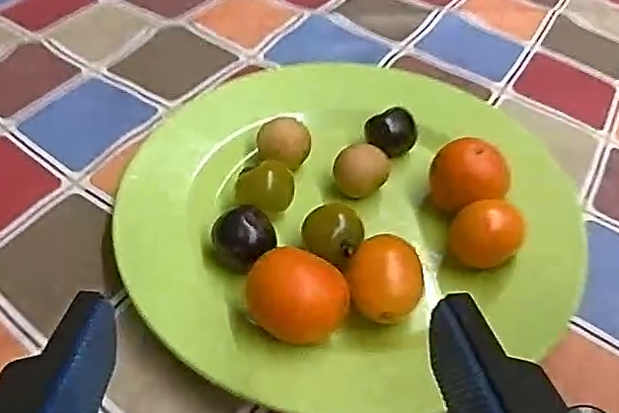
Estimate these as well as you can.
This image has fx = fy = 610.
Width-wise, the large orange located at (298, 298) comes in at 4cm.
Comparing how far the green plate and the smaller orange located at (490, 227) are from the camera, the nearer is the green plate.
